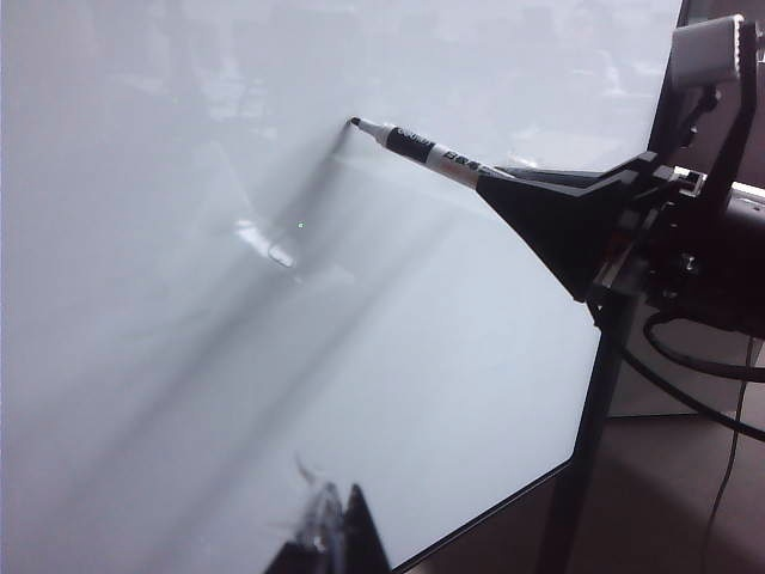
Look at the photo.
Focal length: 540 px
- Tell me the sideways distance I'd have to cover to line up with the marker pen. (in cm)
- right by 0.8 cm
- If the gripper moves 30 cm in the direction it points, is it still short of the marker pen, or not?
[A] No
[B] Yes
- A
- What is the depth value of the whiteboard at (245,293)?
[A] 32.9 cm
[B] 51.9 cm
- A
